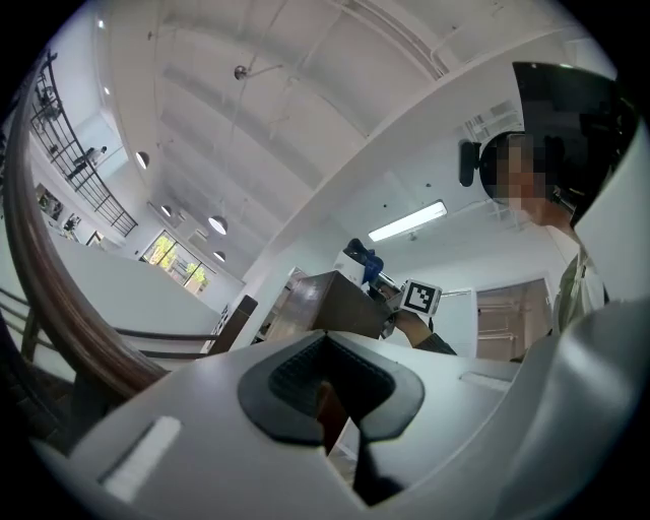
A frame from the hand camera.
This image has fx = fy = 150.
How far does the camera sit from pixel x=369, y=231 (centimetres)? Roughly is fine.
~338 cm
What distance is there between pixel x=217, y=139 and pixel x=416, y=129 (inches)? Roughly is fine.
~158 in
